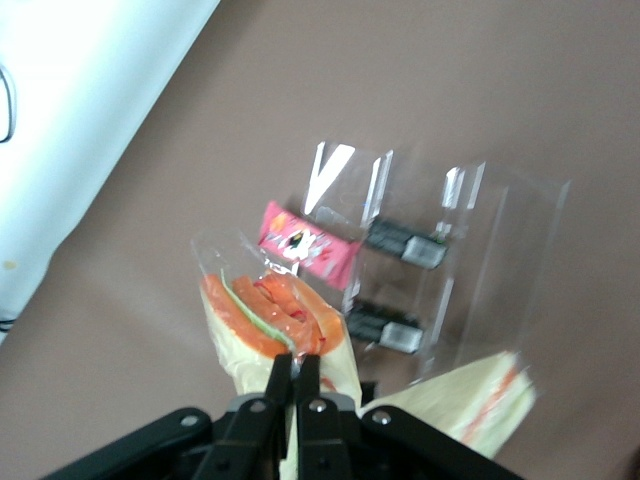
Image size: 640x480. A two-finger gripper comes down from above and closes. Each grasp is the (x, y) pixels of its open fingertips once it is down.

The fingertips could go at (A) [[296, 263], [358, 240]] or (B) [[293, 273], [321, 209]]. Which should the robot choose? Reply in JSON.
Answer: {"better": "B", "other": "slips"}

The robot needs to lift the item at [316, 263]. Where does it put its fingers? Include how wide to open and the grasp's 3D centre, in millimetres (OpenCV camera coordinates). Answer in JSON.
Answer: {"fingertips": [[298, 268], [322, 217]], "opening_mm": 71, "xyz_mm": [-17, 4, 476]}

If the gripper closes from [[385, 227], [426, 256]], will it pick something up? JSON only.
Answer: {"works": false, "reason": "too_narrow"}

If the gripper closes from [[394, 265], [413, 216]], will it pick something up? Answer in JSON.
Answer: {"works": true}

